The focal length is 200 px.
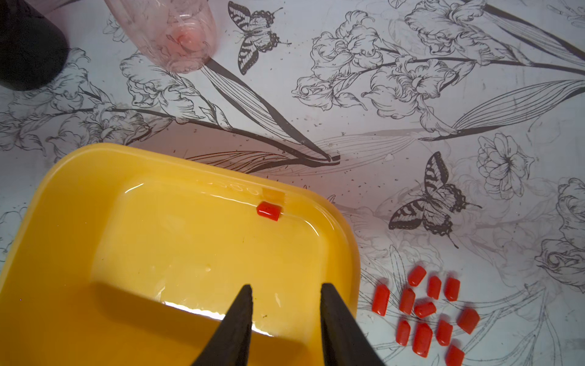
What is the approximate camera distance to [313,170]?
217 millimetres

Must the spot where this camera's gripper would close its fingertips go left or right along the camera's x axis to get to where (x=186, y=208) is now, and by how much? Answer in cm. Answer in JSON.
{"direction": "left", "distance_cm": 10.4}

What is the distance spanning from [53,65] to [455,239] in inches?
18.85

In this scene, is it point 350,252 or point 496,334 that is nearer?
point 350,252

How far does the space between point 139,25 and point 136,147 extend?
0.365 ft

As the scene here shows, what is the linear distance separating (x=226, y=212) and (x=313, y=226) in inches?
3.47

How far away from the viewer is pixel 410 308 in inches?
7.23

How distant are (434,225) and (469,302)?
0.227 ft

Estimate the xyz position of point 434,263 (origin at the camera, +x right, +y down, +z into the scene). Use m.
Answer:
(0.141, 0.075, 0.197)

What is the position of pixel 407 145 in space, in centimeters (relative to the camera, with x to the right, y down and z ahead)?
(12.8, -3.3, 21.8)

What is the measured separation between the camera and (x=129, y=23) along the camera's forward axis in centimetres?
18.3

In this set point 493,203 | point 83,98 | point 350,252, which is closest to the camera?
point 350,252

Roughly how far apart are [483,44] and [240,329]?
351 millimetres

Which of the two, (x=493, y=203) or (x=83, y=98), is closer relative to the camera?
(x=493, y=203)

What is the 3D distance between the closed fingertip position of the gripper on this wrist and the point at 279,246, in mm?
108

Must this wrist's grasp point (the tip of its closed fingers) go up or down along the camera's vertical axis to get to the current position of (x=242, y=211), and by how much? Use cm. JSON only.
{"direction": "up", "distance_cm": 2.0}

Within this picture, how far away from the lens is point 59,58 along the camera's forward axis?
24.6 centimetres

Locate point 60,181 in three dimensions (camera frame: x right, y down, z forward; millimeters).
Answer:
(-180, 2, 163)

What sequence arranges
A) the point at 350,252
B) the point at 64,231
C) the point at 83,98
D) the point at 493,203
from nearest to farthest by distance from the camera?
the point at 350,252, the point at 64,231, the point at 493,203, the point at 83,98

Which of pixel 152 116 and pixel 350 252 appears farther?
pixel 152 116

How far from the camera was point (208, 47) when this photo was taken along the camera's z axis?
248mm

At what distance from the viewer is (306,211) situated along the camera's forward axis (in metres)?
0.184

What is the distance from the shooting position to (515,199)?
0.204m

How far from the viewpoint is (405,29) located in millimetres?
243

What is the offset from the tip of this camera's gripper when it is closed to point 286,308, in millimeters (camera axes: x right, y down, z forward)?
(-2, 63, 98)

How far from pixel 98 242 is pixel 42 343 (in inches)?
2.97

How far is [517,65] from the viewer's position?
0.230m
